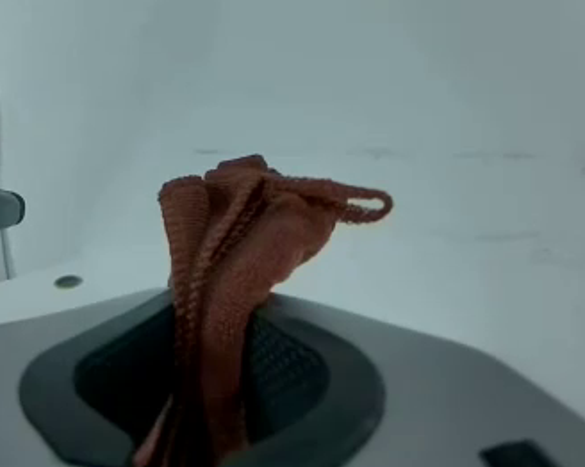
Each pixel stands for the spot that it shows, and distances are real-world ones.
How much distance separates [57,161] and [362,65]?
82.0 cm

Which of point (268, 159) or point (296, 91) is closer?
point (296, 91)

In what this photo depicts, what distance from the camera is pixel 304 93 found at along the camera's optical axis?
37.3 centimetres

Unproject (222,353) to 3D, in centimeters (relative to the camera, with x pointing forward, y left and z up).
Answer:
(9.1, 2.2, -4.2)

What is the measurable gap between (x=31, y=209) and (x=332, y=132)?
1022mm

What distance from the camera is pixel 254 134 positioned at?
0.410 m

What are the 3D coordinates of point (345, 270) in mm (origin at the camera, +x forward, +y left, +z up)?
(432, -80, -56)

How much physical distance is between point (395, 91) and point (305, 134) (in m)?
0.141

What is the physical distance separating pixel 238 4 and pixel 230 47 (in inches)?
3.21

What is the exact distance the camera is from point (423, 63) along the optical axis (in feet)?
1.057

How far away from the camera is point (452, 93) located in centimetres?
32.6

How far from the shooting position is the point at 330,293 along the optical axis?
44.8 cm

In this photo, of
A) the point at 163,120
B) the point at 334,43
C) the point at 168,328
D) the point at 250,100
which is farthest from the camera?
the point at 163,120

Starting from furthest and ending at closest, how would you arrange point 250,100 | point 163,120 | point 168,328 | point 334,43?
point 163,120 > point 250,100 > point 334,43 > point 168,328

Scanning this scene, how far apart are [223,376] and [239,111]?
1.321 ft

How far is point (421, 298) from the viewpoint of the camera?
413 mm

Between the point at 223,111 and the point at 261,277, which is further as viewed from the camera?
the point at 223,111

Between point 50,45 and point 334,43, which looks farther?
point 50,45

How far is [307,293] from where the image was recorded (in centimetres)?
45.8

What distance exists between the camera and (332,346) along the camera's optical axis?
0.078 m

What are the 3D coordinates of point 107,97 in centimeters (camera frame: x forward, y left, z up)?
(46.6, 41.9, 30.2)

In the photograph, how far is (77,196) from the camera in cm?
57.5

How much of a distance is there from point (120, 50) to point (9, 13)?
1.021 meters
